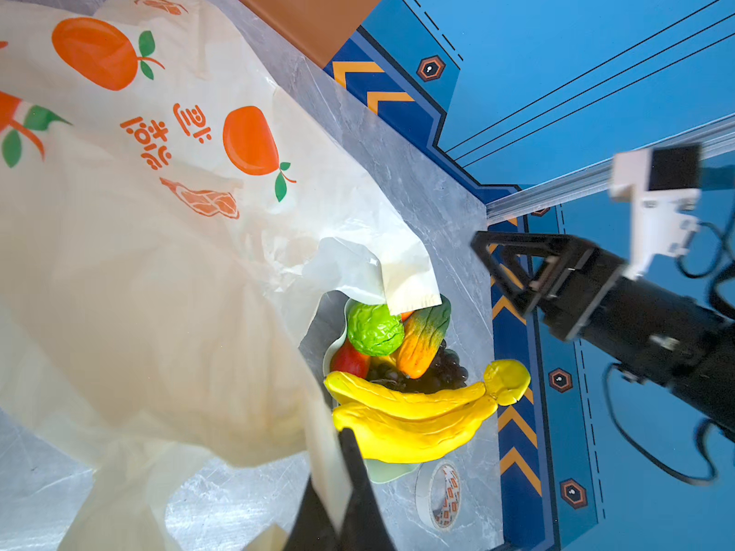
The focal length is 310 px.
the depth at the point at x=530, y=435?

28.3 inches

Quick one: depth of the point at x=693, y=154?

8.9 inches

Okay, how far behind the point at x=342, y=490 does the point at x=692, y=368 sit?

5.8 inches

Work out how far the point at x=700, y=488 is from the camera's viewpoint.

21.7 inches

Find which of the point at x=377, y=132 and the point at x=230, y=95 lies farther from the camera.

The point at x=377, y=132

